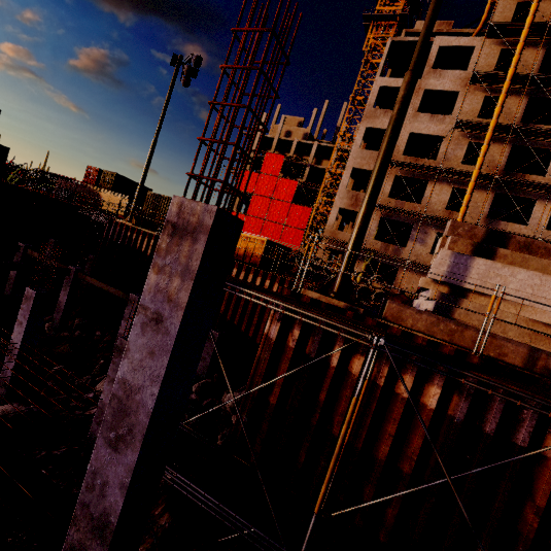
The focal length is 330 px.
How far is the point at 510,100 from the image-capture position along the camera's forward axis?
27.5 meters

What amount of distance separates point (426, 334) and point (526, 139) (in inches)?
1100

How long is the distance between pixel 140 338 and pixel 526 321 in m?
9.66

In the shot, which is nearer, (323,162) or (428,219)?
(428,219)

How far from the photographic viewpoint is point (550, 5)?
27106 millimetres

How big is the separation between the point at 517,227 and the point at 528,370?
24599 millimetres

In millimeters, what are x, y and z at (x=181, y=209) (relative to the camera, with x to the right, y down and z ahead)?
(-1005, -703, 3512)

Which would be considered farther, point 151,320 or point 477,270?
point 477,270

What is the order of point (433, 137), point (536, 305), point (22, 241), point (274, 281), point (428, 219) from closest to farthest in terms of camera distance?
point (536, 305) → point (274, 281) → point (22, 241) → point (428, 219) → point (433, 137)

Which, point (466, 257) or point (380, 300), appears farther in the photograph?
point (380, 300)

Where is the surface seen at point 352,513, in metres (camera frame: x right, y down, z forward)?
(1.60, 4.94, 6.81)

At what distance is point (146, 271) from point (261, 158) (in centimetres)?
5018

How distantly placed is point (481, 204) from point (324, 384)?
2705 cm

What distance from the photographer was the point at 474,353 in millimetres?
6346

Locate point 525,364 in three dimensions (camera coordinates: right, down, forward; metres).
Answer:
(5.28, 1.88, 7.04)

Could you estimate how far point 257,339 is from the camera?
16.5 metres

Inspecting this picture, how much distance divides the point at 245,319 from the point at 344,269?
32.0 ft

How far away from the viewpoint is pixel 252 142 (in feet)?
12.1

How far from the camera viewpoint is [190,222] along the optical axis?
11.3 ft

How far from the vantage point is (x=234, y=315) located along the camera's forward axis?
1727 cm

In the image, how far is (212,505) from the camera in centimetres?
609

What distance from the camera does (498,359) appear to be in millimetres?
7063

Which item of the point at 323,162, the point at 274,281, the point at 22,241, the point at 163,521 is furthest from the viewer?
the point at 323,162
